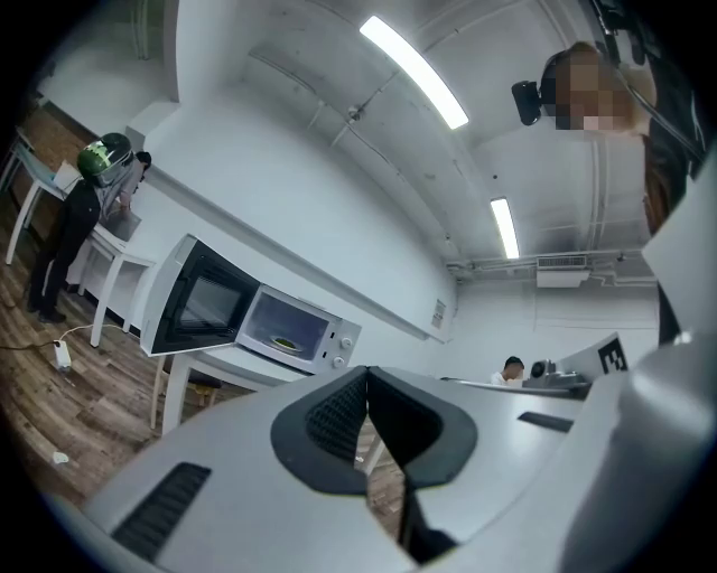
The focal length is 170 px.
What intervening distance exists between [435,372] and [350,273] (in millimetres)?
2931

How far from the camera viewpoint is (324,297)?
203.9 centimetres

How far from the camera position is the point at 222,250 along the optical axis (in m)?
1.42

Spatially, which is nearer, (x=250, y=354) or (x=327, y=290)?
(x=250, y=354)

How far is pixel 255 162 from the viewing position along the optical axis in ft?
4.66

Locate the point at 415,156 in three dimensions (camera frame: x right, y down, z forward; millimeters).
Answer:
(753, -1805, 1939)

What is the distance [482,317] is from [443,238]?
1862 mm

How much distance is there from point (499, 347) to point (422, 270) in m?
2.12

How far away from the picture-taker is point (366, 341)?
93.39 inches

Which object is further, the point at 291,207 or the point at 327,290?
the point at 327,290

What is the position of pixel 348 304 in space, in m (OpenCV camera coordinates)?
(-0.152, 0.246, 2.218)

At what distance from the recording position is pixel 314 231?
72.29 inches

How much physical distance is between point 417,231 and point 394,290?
48.12 inches

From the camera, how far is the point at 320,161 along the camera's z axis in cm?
184.8

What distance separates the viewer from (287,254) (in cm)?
177.4

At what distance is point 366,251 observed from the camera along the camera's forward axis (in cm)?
225.0

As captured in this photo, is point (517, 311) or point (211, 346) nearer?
point (211, 346)

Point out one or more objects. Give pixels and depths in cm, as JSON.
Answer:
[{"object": "food", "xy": [287, 344], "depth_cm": 65.5}]
